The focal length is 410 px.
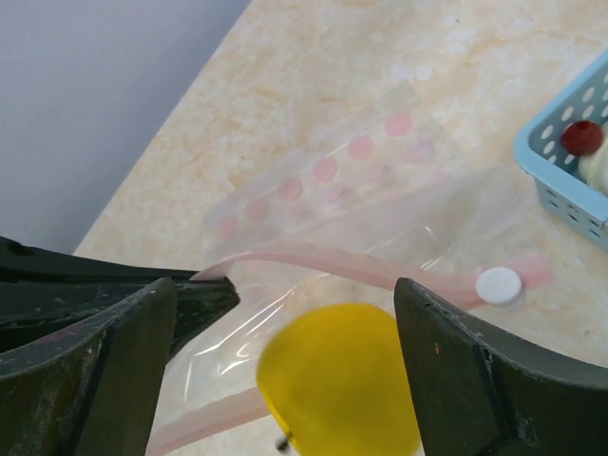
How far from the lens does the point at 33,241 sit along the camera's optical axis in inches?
23.37

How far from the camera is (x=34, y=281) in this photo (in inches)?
5.37

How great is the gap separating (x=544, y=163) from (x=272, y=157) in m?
0.28

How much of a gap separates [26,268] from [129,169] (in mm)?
547

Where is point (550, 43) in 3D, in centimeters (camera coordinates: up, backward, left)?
(15.0, -33.5, -20.0)

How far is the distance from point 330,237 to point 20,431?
31.5 cm

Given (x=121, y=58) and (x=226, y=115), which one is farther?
(x=121, y=58)

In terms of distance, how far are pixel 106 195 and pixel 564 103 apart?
61.1cm

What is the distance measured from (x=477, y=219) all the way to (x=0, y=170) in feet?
1.90

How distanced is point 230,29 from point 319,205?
355 mm

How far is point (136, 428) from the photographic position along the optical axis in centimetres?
10.8

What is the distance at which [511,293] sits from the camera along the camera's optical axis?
27.8cm

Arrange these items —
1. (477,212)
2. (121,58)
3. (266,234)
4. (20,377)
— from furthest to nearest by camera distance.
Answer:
(121,58) → (266,234) → (477,212) → (20,377)

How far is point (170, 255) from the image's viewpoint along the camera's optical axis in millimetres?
466

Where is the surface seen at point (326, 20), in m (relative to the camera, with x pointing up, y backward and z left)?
(0.248, -0.490, -0.026)

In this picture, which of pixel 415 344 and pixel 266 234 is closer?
pixel 415 344

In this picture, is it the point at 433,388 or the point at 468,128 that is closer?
the point at 433,388

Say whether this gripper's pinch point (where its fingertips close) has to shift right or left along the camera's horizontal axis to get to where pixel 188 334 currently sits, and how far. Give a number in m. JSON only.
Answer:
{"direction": "left", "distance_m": 0.041}

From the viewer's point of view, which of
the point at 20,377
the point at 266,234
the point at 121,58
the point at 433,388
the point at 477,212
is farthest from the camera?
the point at 121,58

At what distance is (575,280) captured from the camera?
0.862 ft

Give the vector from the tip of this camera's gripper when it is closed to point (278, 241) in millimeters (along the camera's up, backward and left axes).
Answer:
(8, -247, 18)

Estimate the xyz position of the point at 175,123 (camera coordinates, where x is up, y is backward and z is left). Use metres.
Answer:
(0.146, -0.567, 0.179)

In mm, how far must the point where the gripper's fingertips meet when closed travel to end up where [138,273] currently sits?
57

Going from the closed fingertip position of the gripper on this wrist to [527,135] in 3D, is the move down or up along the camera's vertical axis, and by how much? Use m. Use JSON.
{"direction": "up", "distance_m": 0.072}

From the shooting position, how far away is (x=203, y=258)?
43.7 centimetres

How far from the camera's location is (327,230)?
373mm

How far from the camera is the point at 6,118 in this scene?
1.675 feet
